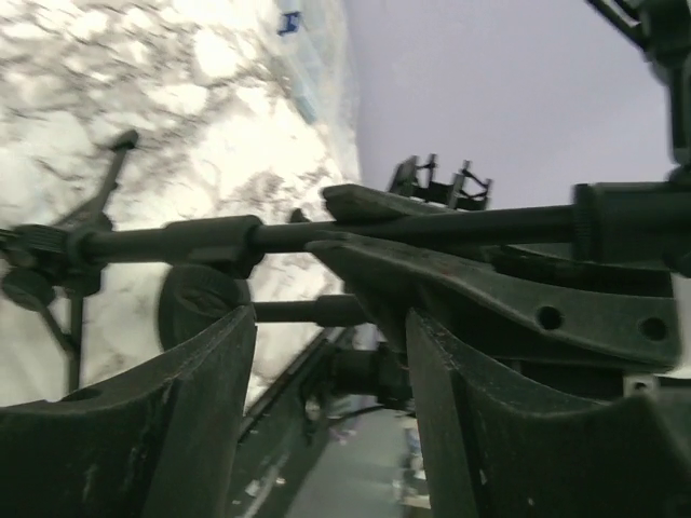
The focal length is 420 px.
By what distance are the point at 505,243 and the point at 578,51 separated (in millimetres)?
701

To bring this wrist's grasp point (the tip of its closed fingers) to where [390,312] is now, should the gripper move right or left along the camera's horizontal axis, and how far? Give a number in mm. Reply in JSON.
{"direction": "right", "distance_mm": 22}

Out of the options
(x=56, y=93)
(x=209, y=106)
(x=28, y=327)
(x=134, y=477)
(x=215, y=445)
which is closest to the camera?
(x=134, y=477)

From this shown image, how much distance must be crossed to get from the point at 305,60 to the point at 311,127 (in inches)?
4.07

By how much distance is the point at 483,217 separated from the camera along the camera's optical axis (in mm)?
123

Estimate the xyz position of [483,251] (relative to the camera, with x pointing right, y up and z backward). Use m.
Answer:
(0.044, 0.004, -0.139)

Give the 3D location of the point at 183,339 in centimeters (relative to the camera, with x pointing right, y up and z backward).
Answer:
(-12.5, -5.7, -31.8)

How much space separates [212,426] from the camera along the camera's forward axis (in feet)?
0.33

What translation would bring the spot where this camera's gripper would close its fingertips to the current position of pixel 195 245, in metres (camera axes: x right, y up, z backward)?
(-0.048, 0.025, -0.002)

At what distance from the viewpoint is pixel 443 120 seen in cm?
74.6

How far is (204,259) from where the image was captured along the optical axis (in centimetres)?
14.6

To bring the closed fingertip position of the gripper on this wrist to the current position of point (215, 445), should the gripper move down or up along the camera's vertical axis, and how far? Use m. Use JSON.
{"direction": "down", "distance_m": 0.025}

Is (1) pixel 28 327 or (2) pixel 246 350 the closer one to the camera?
(2) pixel 246 350

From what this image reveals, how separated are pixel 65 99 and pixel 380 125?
594mm

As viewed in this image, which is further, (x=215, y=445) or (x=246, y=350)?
(x=246, y=350)

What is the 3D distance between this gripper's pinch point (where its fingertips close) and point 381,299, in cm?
2.1

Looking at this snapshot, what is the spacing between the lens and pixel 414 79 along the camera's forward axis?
0.74 metres

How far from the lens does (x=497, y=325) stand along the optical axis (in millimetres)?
158

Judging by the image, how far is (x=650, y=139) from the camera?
657mm

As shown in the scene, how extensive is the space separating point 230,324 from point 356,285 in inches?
1.80

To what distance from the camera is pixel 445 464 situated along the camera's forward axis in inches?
3.55

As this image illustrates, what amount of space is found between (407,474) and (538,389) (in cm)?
92.1

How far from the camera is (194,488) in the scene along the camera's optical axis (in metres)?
0.09

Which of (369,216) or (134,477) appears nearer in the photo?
(134,477)

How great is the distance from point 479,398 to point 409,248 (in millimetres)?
65

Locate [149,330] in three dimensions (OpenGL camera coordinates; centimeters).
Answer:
(-14.5, -4.8, -30.6)

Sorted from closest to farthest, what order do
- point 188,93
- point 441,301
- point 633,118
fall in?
point 441,301 < point 188,93 < point 633,118
